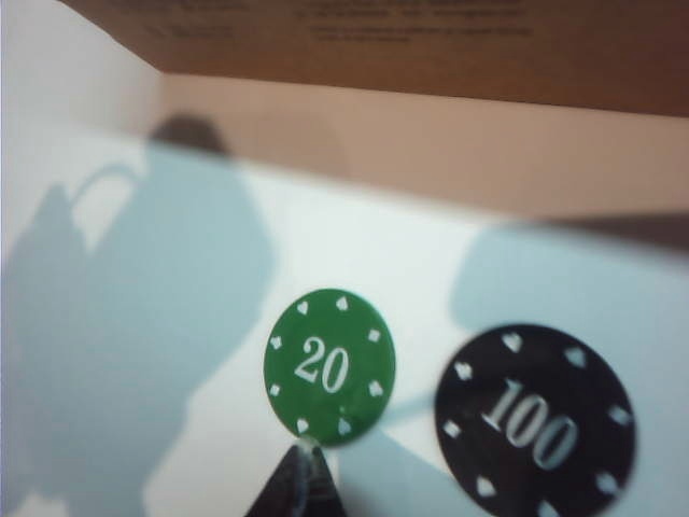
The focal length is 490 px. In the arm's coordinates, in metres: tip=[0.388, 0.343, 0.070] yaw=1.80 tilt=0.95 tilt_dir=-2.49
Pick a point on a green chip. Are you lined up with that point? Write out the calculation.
Green chip: at (328, 361)
Going straight down, the gripper lands at: (363, 440)
Offset right in the picture ≈ -0.010 m
Offset up in the picture ≈ 0.018 m
Picture right, in the arm's axes = (cos(yaw), sin(yaw)) = (cos(1.80), sin(1.80)) = (-0.227, 0.974)
Picture up, in the arm's axes = (-sin(yaw), cos(yaw)) = (-0.974, -0.227)
Move = offset right * picture right + offset up * picture up = -0.010 * (-0.227, 0.974) + 0.018 * (-0.974, -0.227) = (-0.015, -0.014) m
New position = tip + move = (0.388, 0.343) + (-0.015, -0.014) = (0.373, 0.329) m
Distance to move = sqrt((-0.015)^2 + (-0.014)^2) = 0.021 m
Lined up (within 0.02 m)? 0.021 >= 0.02, so no
